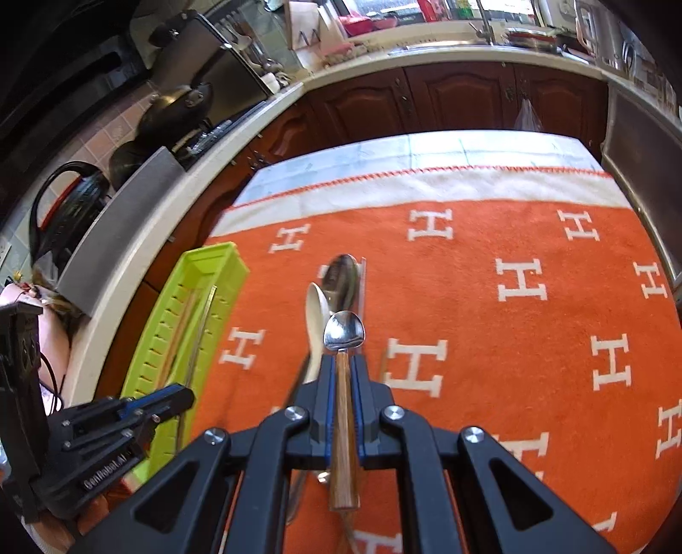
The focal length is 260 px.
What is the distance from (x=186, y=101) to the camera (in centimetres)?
45.5

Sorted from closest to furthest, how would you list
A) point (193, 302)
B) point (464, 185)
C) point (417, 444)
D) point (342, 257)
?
1. point (417, 444)
2. point (342, 257)
3. point (464, 185)
4. point (193, 302)

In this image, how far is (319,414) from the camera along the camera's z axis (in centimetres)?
7.9

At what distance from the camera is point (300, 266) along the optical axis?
28.9 cm

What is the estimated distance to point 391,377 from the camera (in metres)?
0.188

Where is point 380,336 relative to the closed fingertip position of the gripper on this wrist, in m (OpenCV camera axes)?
(0.031, -0.002, 0.081)

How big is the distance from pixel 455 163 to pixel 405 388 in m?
0.298

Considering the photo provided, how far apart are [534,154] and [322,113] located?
787mm

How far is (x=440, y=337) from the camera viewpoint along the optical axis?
191mm

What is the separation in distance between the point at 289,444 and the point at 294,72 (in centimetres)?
120.4

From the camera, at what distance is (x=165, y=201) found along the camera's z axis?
40.4cm

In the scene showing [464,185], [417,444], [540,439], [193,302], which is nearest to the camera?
[417,444]

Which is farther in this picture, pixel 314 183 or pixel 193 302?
pixel 314 183

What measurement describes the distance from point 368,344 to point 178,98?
2.474ft

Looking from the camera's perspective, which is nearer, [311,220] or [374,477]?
[374,477]

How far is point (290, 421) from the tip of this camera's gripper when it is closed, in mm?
58

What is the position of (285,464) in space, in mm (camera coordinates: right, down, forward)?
(-16, 49, 62)

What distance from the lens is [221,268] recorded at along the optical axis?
0.889 ft

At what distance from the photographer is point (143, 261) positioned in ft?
1.103

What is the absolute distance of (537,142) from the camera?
0.912ft

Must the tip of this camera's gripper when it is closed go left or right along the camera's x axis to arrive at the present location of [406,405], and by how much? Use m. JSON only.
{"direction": "right", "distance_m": 0.045}

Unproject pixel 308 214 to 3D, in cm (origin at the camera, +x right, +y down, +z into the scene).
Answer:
(-4.6, -10.8, 34.2)

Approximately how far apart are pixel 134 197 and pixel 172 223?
104 mm

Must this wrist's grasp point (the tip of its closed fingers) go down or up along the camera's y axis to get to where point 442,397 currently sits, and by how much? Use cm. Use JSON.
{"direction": "down", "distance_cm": 3.8}

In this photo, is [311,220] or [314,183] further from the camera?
[314,183]

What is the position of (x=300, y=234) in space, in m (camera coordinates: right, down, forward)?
(-0.053, -0.075, 0.322)

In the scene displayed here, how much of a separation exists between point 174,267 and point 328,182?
320 millimetres
